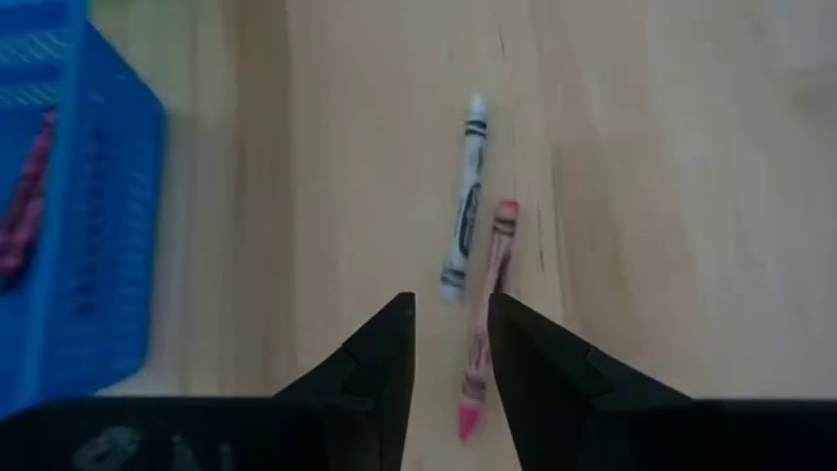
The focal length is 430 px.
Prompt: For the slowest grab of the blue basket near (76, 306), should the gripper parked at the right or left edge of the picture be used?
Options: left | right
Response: right

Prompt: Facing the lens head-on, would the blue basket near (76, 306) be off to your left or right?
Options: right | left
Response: right

